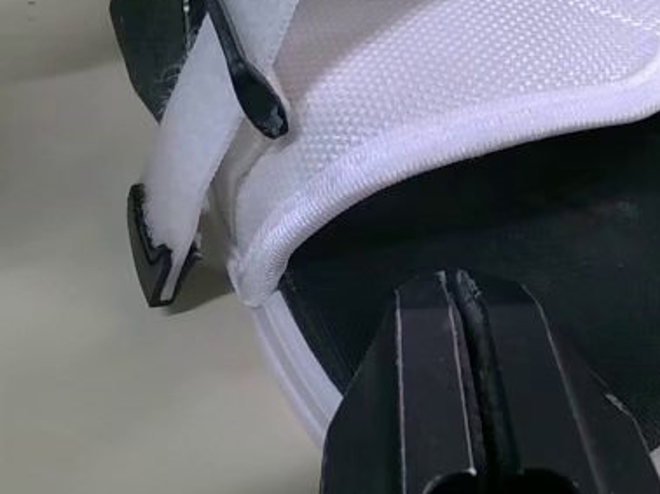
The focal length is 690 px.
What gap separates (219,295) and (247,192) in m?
0.025

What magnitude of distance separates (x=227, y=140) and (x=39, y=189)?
6.9 cm

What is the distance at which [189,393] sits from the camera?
0.364 feet

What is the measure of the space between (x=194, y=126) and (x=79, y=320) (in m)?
0.044

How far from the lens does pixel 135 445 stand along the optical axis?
10.6 centimetres

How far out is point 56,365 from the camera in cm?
11.8

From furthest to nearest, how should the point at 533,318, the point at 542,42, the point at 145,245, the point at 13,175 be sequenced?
1. the point at 13,175
2. the point at 145,245
3. the point at 542,42
4. the point at 533,318

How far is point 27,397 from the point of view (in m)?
0.114

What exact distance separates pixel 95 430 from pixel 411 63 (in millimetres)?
74

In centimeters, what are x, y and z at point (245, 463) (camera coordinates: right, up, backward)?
(-1.2, -3.2, -10.2)

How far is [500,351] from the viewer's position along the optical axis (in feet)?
0.221

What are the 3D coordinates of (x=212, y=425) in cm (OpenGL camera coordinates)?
(-1.8, -2.7, -10.7)

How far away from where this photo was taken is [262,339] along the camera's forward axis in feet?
0.362

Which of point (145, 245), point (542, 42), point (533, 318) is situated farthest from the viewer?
point (145, 245)

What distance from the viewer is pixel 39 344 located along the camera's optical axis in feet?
0.398

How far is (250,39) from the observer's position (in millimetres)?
93

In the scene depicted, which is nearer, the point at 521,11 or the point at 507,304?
the point at 507,304

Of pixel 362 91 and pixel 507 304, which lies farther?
pixel 362 91

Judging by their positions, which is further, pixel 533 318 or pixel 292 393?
pixel 292 393

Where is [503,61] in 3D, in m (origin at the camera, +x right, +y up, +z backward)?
(0.026, 0.027, -0.099)

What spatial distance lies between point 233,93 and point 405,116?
0.079 feet

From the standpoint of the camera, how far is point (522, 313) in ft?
0.241
